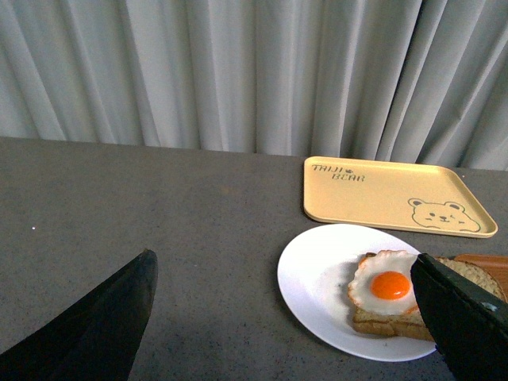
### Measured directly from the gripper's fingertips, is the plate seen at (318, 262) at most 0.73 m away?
yep

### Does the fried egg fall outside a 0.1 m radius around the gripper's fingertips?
yep

